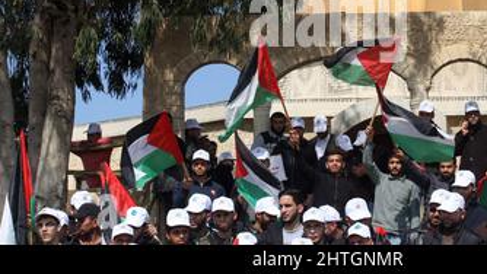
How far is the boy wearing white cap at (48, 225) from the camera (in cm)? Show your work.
Edge pixels: (48, 207), (48, 244)
True size ≈ 28.7 cm
Size in the image = 244 - 207 = 37 px
Focal length ≈ 1550 px
Distance from the camera = focal length · true size / size in the image = 1550 · 28.7 / 37 = 1202.3 cm
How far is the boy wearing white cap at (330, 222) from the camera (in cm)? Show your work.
Edge pixels: (329, 205), (337, 244)
True size ≈ 30.4 cm
Size in the image = √((337 - 329)² + (244 - 205)²) = 40 px
Distance from the camera = focal length · true size / size in the image = 1550 · 30.4 / 40 = 1178.0 cm
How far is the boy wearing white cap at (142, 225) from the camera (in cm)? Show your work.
Edge pixels: (134, 205), (153, 244)
True size ≈ 33.8 cm
Size in the image = √((153 - 134)² + (244 - 205)²) = 43 px
Distance from the camera = focal length · true size / size in the image = 1550 · 33.8 / 43 = 1218.4 cm
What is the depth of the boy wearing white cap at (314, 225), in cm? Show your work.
Edge pixels: (313, 207), (315, 244)
True size ≈ 27.9 cm
Size in the image = √((315 - 313)² + (244 - 207)²) = 37 px
Distance from the camera = focal length · true size / size in the image = 1550 · 27.9 / 37 = 1168.8 cm
